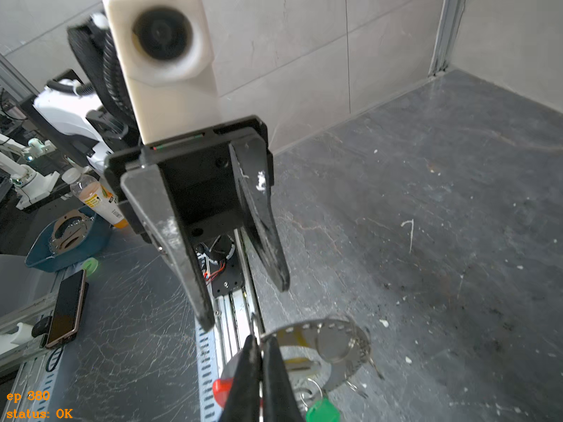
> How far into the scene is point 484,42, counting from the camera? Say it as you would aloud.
Twenty-five inches
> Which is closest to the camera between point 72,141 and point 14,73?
Point 72,141
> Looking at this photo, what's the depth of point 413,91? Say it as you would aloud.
Twenty-eight inches
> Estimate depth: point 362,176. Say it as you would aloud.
Twenty-three inches
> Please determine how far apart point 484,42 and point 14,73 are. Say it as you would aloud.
Forty-three inches
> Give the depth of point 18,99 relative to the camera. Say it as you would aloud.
Eighteen inches
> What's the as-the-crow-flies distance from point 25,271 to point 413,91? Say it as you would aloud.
Fifty-five inches
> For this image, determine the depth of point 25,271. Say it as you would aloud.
Thirty-one inches
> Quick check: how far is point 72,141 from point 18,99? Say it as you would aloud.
Eleven inches
